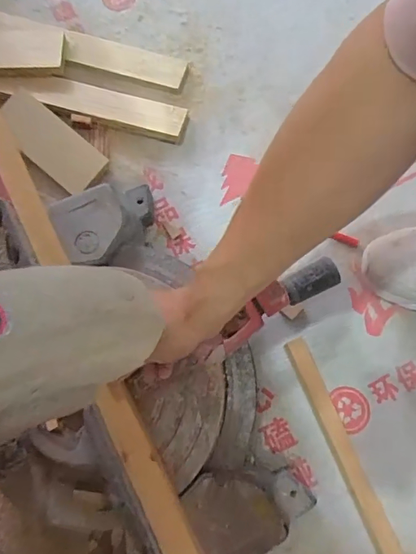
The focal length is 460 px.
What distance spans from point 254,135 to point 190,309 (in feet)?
1.136

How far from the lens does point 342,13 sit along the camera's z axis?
2.240ft

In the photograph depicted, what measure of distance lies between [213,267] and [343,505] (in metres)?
0.336

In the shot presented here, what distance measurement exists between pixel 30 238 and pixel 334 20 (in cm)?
54.6

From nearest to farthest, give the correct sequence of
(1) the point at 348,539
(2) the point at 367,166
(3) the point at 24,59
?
1. (2) the point at 367,166
2. (1) the point at 348,539
3. (3) the point at 24,59

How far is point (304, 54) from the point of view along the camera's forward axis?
674 mm

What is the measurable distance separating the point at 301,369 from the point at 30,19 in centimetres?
62.7

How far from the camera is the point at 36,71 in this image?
61.9cm

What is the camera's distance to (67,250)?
516 mm

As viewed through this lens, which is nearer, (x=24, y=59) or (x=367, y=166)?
(x=367, y=166)

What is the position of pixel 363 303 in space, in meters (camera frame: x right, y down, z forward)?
(0.197, 0.034, 0.581)

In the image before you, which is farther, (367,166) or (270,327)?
(270,327)

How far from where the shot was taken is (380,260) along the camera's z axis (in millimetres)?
555

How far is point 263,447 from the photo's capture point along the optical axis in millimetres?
533

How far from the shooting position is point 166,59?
2.163ft

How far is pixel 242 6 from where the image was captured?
680 millimetres

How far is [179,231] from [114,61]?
0.269 meters

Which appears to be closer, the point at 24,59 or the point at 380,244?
the point at 380,244

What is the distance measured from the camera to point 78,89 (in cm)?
63.2

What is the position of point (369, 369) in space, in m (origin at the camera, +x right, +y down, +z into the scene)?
(0.197, 0.113, 0.560)

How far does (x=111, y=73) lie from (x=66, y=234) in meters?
0.268

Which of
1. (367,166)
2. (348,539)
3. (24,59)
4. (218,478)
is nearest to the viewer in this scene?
(367,166)

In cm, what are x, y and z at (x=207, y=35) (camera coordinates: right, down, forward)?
(-0.1, -36.0, 67.7)
